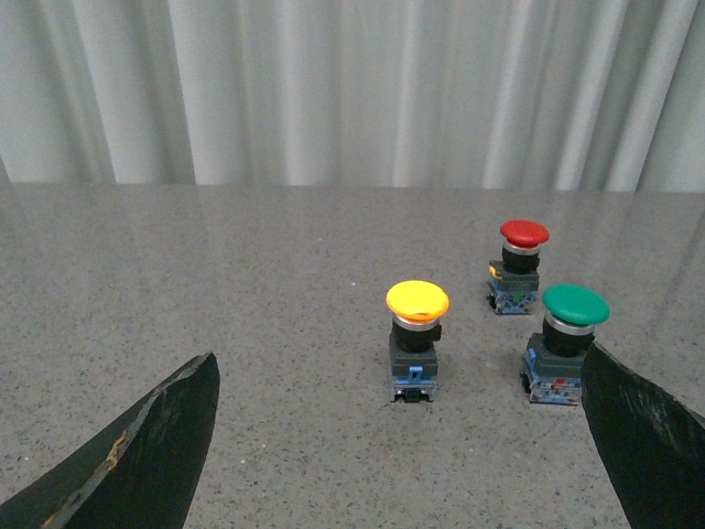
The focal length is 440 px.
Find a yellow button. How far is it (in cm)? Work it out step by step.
Pixel: (420, 302)
Endpoints: (387, 301), (448, 301)
Apparent span = 448 - 387 = 61 px
True span ≈ 3.8 cm
Depth = focal length · true span / apparent span = 440 · 3.8 / 61 = 27.4 cm
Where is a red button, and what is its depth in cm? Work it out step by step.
Pixel: (524, 234)
Endpoints: (502, 233), (549, 233)
Apparent span = 549 - 502 = 47 px
True span ≈ 3.6 cm
Depth = focal length · true span / apparent span = 440 · 3.6 / 47 = 33.7 cm
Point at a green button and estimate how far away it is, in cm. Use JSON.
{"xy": [574, 303], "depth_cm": 26.2}
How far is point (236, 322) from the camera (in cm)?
36.9
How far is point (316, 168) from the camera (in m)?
0.664
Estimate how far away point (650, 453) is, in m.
0.078
